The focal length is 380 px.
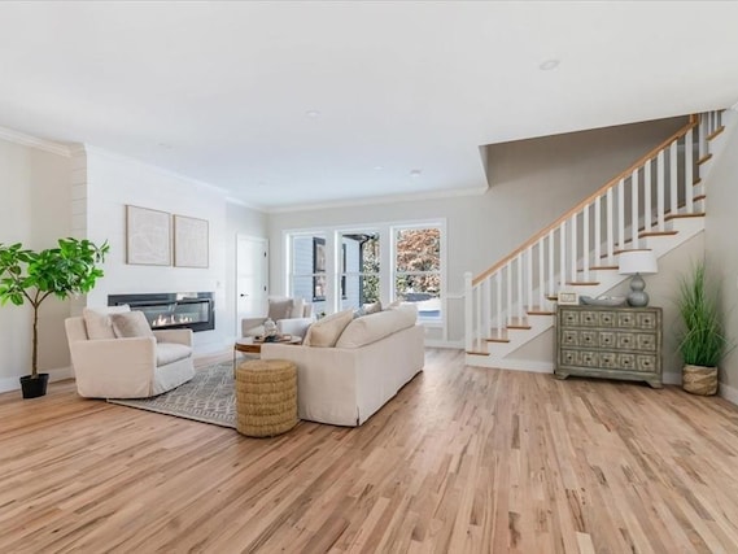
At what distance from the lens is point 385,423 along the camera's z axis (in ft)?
9.86

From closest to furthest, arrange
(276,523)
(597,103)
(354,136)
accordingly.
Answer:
(276,523) → (597,103) → (354,136)

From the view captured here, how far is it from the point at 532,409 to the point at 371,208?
4690 millimetres

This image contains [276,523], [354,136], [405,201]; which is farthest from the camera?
[405,201]

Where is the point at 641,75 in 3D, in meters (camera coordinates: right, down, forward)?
(2.08, -1.54, 2.96)

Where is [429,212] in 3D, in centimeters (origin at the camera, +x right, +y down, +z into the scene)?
(106, -113, 669)

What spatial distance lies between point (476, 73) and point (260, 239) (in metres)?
5.62

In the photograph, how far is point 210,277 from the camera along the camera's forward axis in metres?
6.06

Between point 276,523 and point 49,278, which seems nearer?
point 276,523

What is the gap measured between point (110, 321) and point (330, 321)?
2.25 meters

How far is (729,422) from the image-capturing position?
303cm

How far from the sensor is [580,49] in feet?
8.49

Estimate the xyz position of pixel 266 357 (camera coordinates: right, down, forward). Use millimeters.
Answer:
(-861, 674, 3196)

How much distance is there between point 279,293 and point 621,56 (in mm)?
6499

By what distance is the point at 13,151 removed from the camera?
4.01 metres

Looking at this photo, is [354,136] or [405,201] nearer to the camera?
[354,136]

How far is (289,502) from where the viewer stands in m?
1.92

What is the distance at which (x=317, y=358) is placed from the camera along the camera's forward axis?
301 centimetres

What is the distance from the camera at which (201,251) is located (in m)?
5.82

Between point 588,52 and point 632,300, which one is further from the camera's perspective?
point 632,300

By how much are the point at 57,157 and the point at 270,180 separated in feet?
8.25

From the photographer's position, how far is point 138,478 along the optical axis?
2.16 m

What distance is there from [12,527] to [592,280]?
530cm
